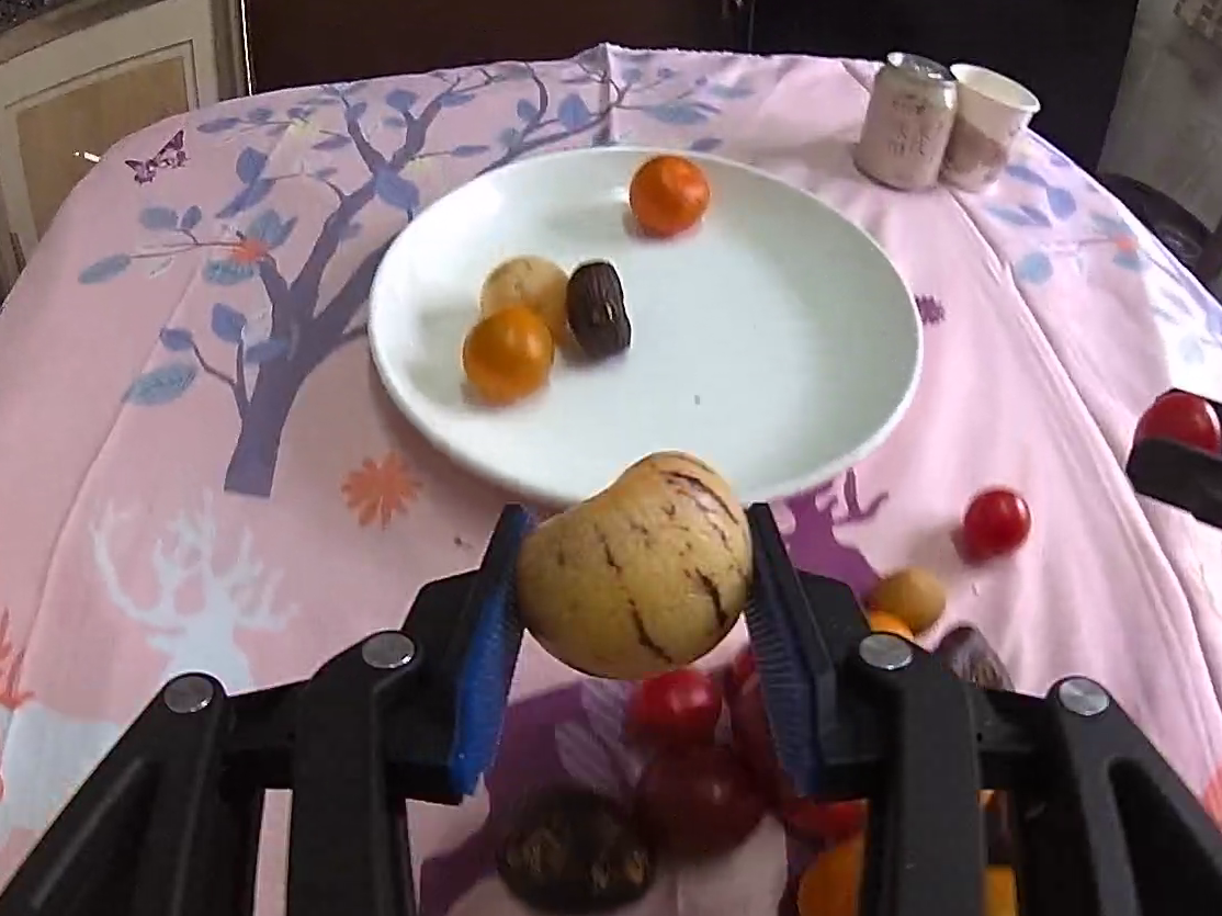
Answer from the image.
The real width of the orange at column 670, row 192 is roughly 1.8 inches.
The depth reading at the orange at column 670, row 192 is 14.1 inches.
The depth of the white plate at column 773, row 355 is 12.5 inches.
